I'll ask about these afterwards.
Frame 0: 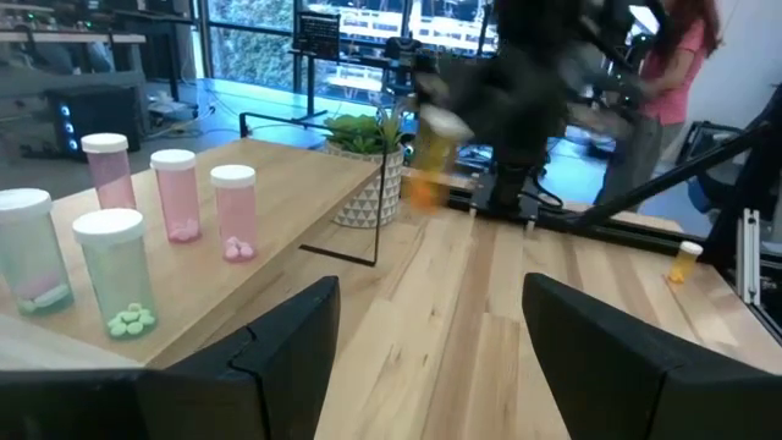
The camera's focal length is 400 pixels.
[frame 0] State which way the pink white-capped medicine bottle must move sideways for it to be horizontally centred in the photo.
Right.
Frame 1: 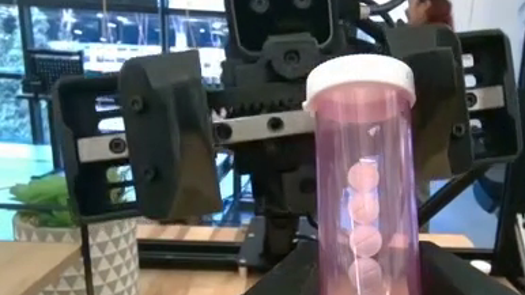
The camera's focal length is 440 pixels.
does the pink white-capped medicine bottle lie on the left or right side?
Right.
